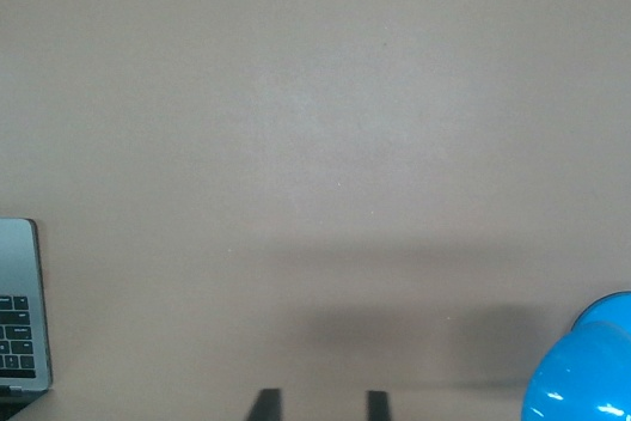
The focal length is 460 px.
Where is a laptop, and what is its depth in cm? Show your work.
Position in the image: (10, 339)
Opposite edges: (11, 218), (11, 416)
Span in the image = 416 - 218 = 198 px
Real span ≈ 22.7 cm
Distance from the camera = focal length * real span / span in the image = 460 * 22.7 / 198 = 52.7 cm
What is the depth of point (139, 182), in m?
0.525
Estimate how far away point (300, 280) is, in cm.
54.0
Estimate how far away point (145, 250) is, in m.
0.538
